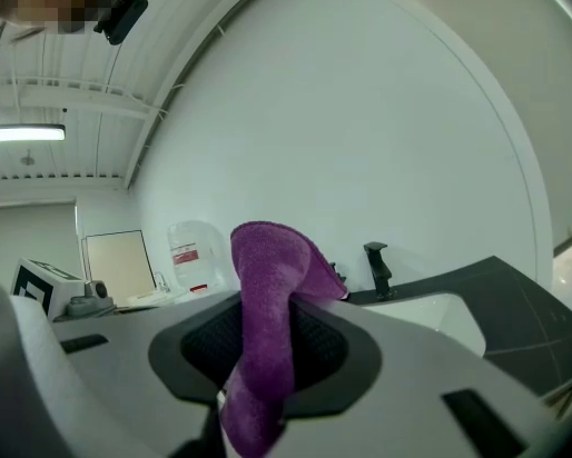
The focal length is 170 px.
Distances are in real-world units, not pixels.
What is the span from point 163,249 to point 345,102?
2.18 m

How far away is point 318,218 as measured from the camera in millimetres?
707

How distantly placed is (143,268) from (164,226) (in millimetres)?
1166

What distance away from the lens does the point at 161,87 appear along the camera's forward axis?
103.1cm

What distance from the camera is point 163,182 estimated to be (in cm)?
148.8

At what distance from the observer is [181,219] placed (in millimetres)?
1327

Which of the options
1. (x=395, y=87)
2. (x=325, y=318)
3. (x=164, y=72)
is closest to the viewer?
(x=325, y=318)

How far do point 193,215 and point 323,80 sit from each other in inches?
49.36

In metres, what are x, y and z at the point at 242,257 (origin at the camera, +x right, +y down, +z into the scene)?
(-0.026, 0.018, 0.100)

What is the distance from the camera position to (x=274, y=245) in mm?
100

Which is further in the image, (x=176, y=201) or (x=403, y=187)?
(x=176, y=201)

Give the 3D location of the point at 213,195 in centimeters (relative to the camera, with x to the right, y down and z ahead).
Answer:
(-49.1, -22.5, 104.8)

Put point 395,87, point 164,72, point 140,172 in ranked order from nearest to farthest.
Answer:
point 395,87
point 164,72
point 140,172

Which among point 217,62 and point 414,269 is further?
point 217,62

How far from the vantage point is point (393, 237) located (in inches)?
22.51

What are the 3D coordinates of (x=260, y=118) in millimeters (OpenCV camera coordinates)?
(-121, -583, 764)

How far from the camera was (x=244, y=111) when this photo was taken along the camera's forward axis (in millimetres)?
812

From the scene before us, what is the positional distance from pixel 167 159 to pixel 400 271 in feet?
6.67

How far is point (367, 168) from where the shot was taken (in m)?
0.58

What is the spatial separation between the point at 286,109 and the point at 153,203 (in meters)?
1.99

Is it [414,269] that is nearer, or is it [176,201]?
[414,269]

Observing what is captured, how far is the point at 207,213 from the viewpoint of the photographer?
110.8 centimetres

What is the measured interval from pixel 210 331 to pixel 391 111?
758 mm
